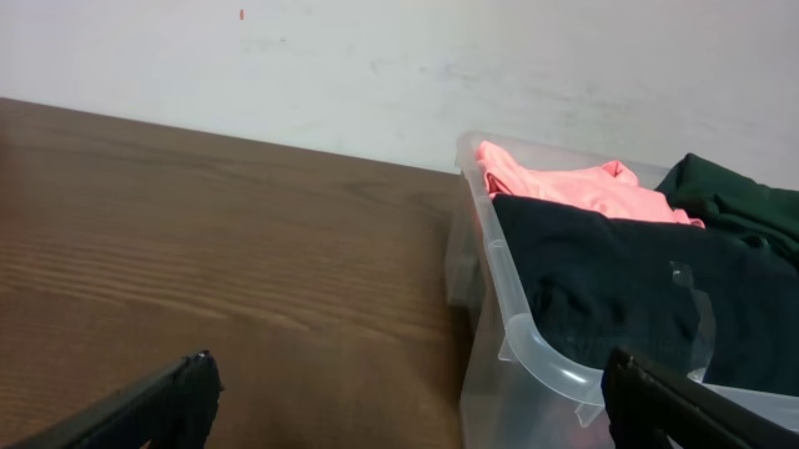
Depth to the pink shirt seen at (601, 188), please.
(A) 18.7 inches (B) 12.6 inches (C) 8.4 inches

(B)

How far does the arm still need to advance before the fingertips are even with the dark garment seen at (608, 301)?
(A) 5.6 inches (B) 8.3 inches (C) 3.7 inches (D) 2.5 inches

(C)

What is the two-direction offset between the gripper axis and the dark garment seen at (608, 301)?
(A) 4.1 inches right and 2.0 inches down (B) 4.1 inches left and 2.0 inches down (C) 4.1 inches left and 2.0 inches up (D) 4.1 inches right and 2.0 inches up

(A)

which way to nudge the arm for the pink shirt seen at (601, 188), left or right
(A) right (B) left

(A)

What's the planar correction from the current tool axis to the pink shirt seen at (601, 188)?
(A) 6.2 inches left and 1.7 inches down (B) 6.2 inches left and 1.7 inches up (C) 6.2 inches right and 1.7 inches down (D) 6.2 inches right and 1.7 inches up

(C)

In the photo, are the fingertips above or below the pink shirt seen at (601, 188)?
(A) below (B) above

(A)

